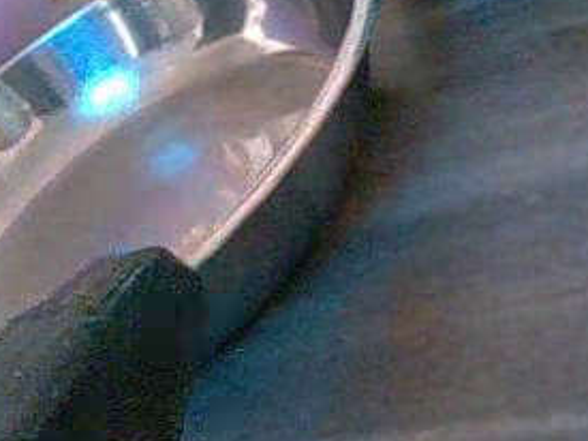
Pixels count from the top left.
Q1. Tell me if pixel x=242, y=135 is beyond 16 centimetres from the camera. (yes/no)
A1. Yes.

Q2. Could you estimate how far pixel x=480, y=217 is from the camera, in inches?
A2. 5.7 inches.

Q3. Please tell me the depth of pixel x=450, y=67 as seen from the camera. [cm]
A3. 17.9 centimetres.

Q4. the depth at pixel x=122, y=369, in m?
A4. 0.079 metres.

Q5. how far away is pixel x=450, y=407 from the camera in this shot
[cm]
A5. 12.3 centimetres.

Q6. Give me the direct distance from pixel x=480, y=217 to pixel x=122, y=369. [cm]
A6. 8.1 centimetres.

